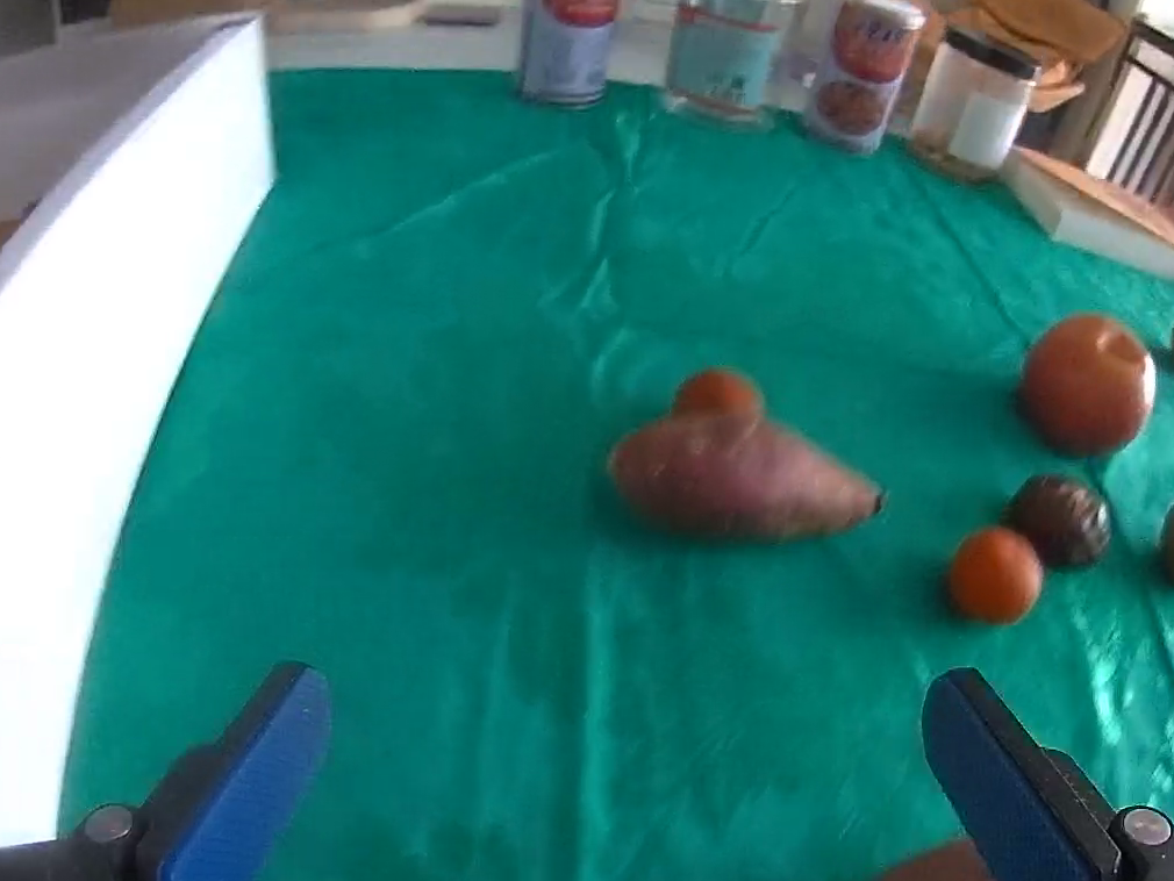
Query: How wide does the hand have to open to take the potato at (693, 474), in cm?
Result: Somewhere near 4 centimeters.
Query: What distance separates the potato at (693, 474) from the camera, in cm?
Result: Approximately 21 centimeters.
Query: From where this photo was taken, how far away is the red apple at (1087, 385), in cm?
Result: I'd say 27 centimeters.
